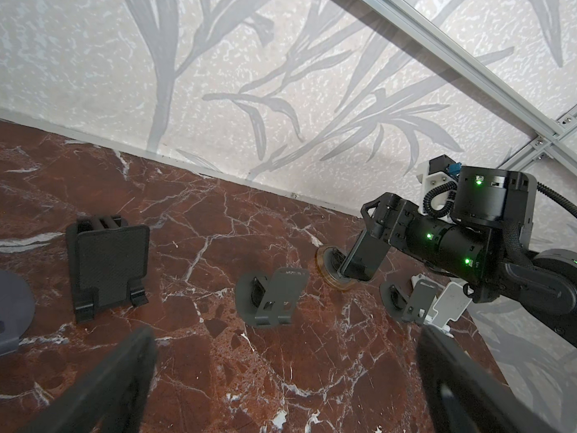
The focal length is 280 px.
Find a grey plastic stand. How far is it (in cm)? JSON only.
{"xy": [267, 297], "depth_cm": 37.4}
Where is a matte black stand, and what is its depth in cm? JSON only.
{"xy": [107, 245], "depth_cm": 29.1}
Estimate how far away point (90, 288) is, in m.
0.299
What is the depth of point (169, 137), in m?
0.528
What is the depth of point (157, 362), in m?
0.320
